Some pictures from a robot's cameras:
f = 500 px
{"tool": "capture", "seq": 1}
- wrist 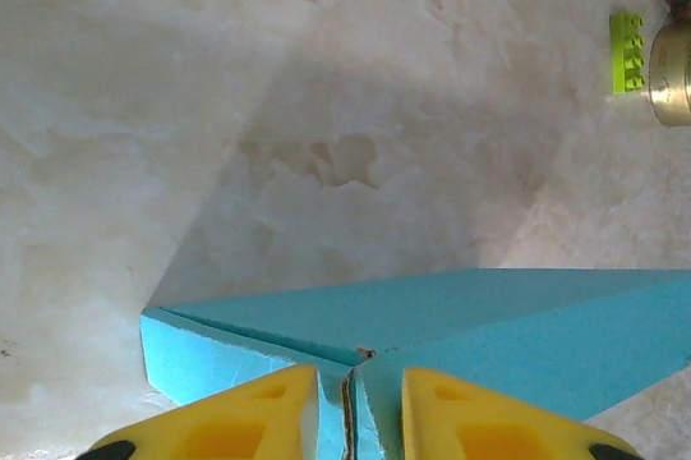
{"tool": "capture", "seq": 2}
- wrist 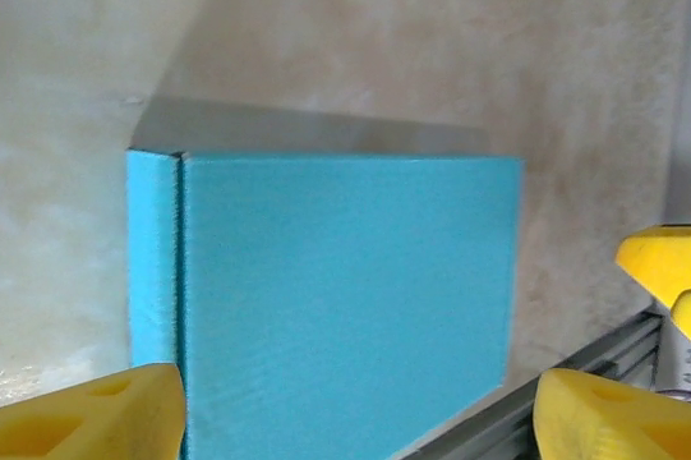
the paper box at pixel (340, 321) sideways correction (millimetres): left by 7
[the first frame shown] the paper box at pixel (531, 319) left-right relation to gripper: right
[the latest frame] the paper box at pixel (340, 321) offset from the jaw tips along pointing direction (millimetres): 75
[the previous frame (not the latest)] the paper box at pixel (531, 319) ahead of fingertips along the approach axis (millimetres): 39
